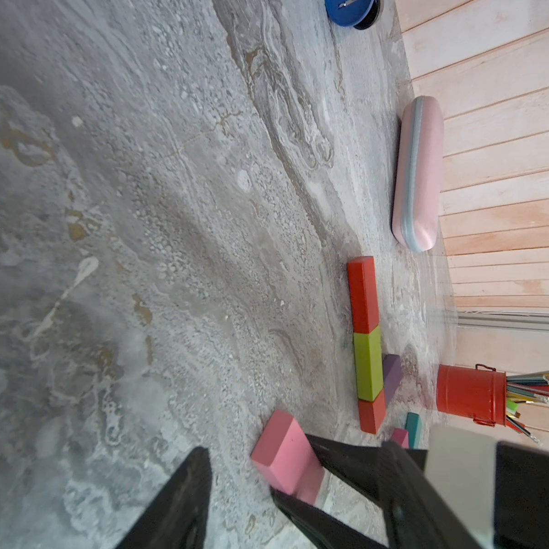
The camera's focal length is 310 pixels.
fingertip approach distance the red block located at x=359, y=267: 17.0 cm
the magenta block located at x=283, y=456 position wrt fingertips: 0.6 cm left, 7.0 cm down, 4.9 cm forward
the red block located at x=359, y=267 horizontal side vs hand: right
